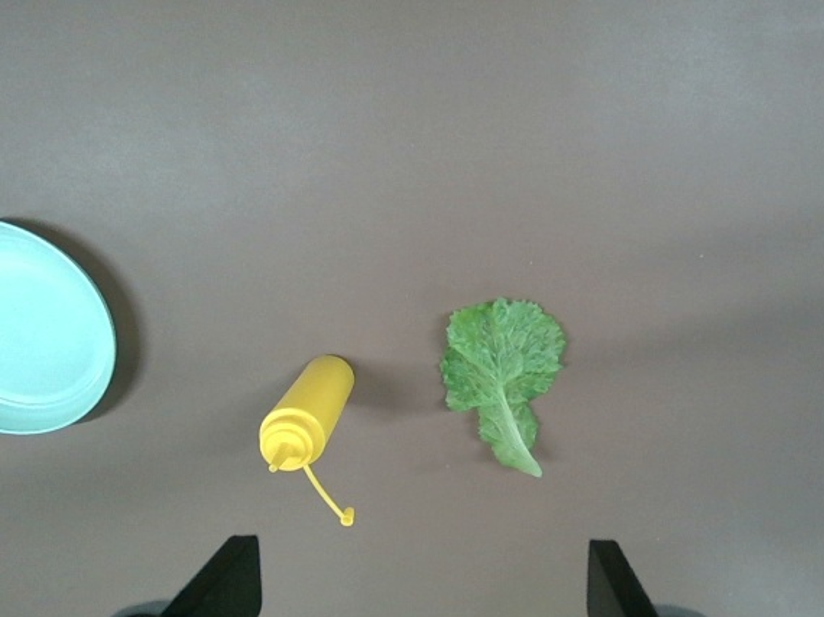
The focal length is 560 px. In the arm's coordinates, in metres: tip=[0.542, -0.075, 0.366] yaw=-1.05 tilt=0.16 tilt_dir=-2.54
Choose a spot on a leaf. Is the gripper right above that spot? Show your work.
Leaf: at (506, 346)
Where the gripper would land: (444, 307)
Error right in the image ≈ 0.057 m
Error up in the image ≈ -0.034 m
Image right, in the arm's axes = (cos(yaw), sin(yaw)) = (cos(-1.05), sin(-1.05)) = (0.498, -0.867)
Image up, in the arm's axes = (-sin(yaw), cos(yaw)) = (0.867, 0.498)
Move = error right · image right + error up · image up = 0.057 · (0.498, -0.867) + (-0.034) · (0.867, 0.498) = (-0.001, -0.066) m
Target = tip + move = (0.542, -0.075) + (-0.001, -0.066) = (0.541, -0.141) m
Distance to move = √((-0.001)² + (-0.066)²) = 0.066 m
Lined up (within 0.02 m)? 0.066 ≥ 0.02, so no
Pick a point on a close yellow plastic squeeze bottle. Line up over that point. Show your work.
Close yellow plastic squeeze bottle: at (297, 426)
Where the gripper would land: (444, 307)
Error right in the image ≈ -0.099 m
Error up in the image ≈ -0.050 m
Image right, in the arm's axes = (cos(yaw), sin(yaw)) = (cos(-1.05), sin(-1.05)) = (0.498, -0.867)
Image up, in the arm's axes = (-sin(yaw), cos(yaw)) = (0.867, 0.498)
Move = error right · image right + error up · image up = -0.099 · (0.498, -0.867) + (-0.050) · (0.867, 0.498) = (-0.093, 0.061) m
Target = tip + move = (0.542, -0.075) + (-0.093, 0.061) = (0.449, -0.014) m
Distance to move = √((-0.093)² + 0.061²) = 0.111 m
Lined up to begin with (within 0.02 m)? 0.111 ≥ 0.02, so no
